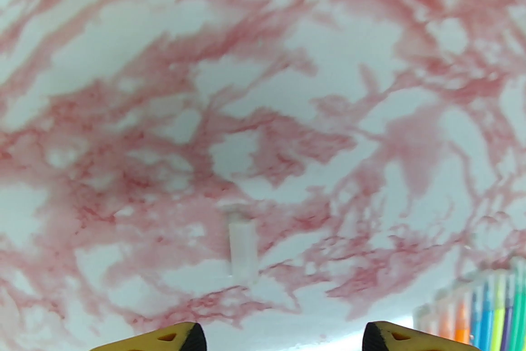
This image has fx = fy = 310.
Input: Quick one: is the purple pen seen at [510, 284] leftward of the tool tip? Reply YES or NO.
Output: NO
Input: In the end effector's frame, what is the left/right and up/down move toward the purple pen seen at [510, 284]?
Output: right 22.2 cm, then down 9.5 cm
